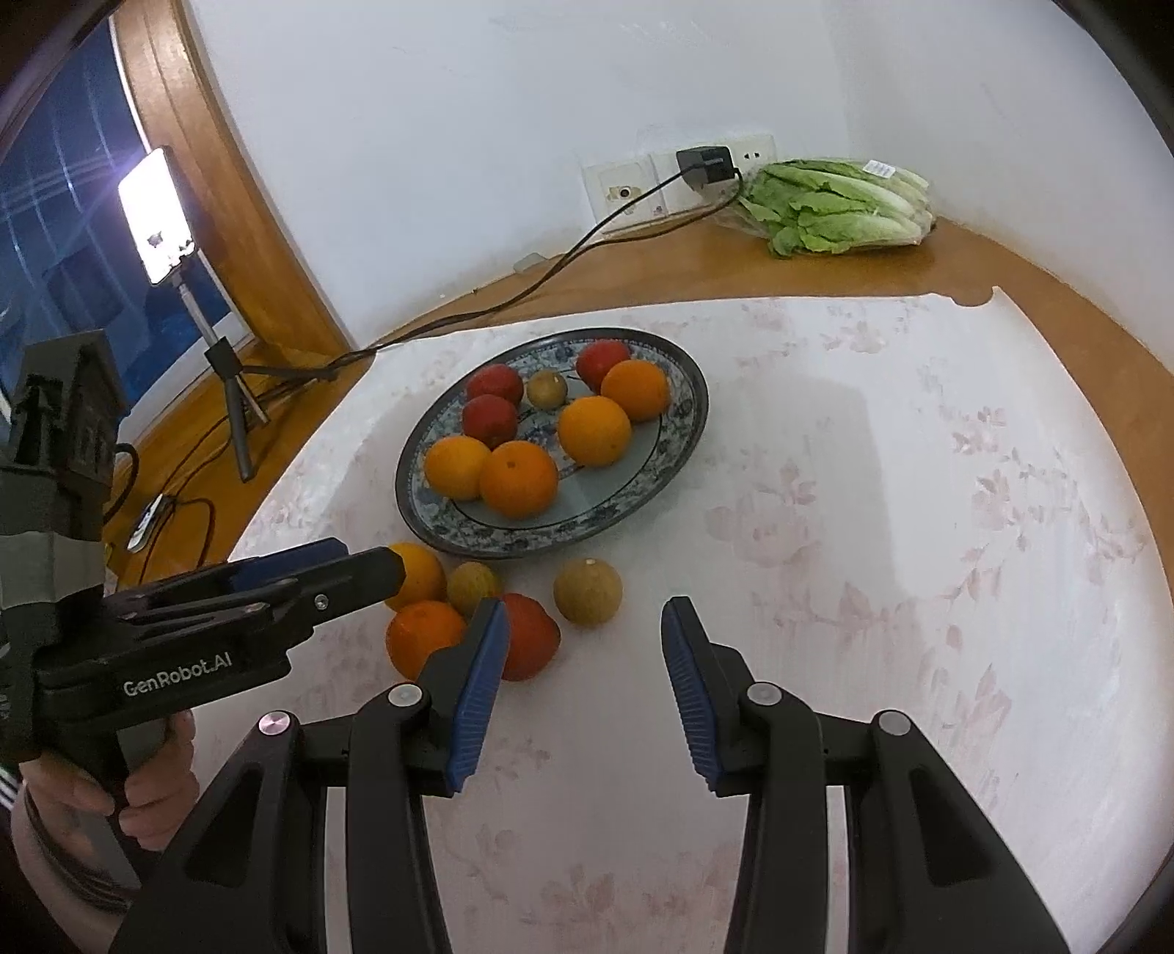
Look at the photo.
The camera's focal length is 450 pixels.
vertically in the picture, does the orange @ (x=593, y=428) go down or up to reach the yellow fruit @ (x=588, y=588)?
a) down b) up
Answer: a
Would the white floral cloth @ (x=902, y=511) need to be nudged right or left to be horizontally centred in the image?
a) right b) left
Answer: b
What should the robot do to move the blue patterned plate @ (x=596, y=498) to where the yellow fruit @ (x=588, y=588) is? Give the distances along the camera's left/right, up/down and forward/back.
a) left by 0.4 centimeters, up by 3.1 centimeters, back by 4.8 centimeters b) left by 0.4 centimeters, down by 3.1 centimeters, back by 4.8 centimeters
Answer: b
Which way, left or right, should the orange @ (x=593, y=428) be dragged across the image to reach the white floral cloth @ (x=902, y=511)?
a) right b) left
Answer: a
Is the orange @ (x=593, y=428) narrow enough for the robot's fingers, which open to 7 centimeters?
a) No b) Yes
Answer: b
